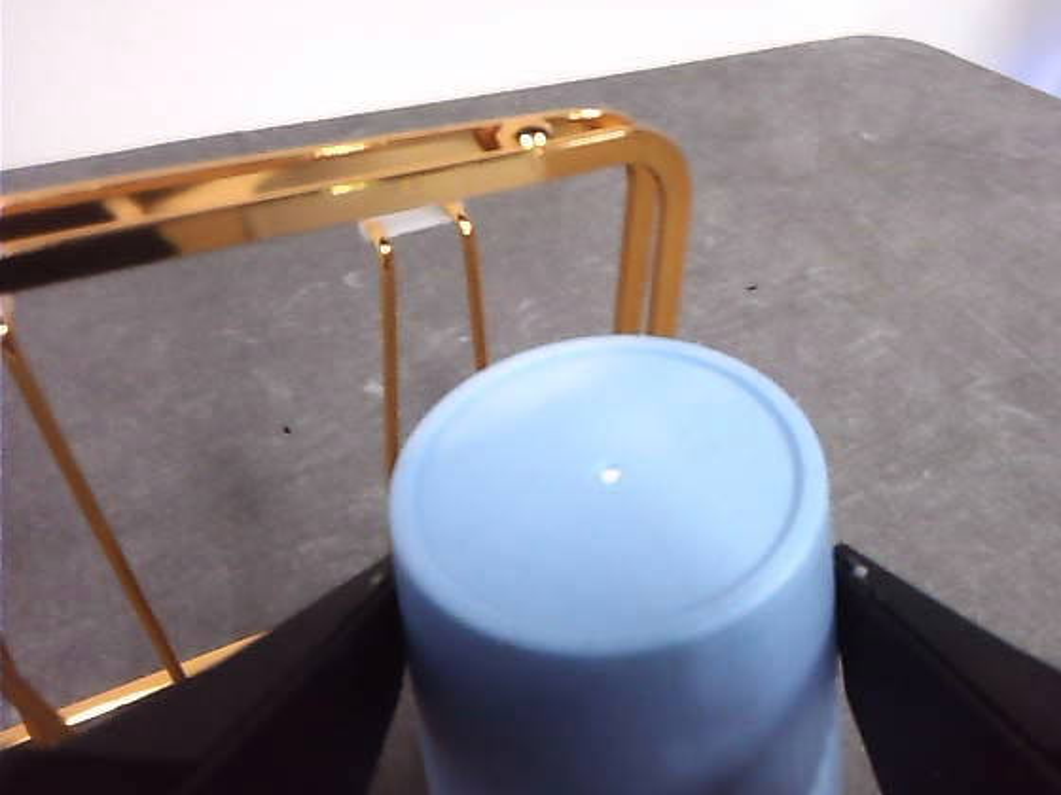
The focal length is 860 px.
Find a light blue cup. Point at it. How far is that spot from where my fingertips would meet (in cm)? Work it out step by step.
Where the fingertips would meet: pixel (619, 578), depth ≈ 13.3 cm
Light blue cup: pixel (612, 498), depth ≈ 10.2 cm
Ahead = object depth − fingertip depth = 10.2 − 13.3 = -3.1 cm
Right of the fingertips ≈ -0.1 cm
Down from the fingertips ≈ -1.6 cm
Distance = √(ahead² + right² + down²) = √((-3.1)² + (-0.1)² + (-1.6)²) = 3.5 cm
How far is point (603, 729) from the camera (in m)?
0.093
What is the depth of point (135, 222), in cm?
9.9
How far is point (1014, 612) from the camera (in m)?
0.294
